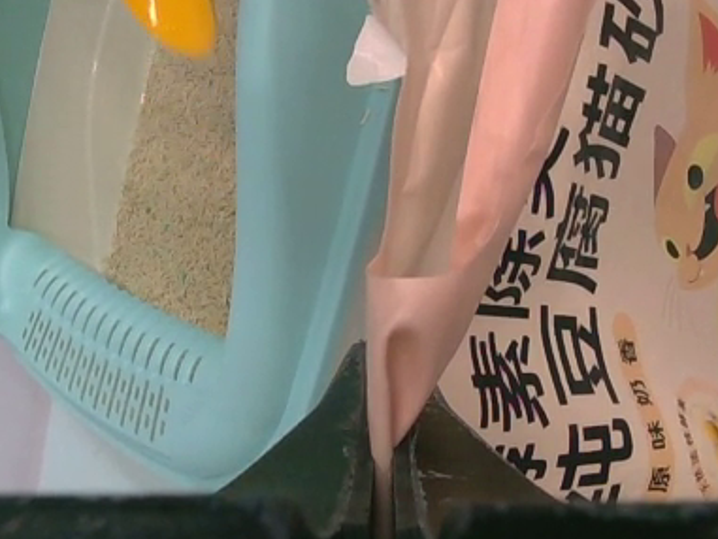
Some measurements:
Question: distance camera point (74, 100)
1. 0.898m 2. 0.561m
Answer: 2

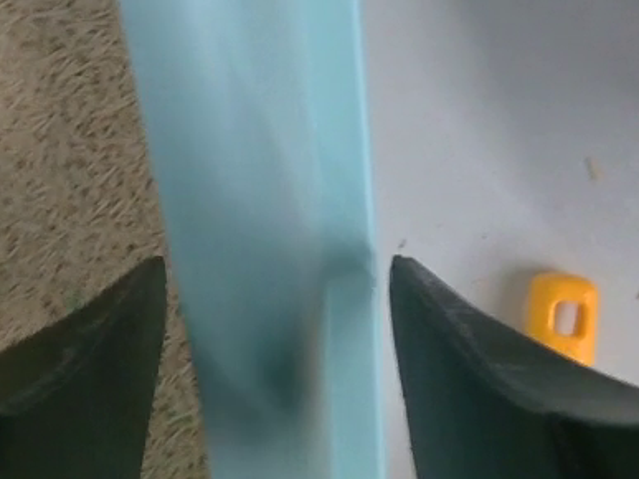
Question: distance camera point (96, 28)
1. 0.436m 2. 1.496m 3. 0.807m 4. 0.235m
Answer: 4

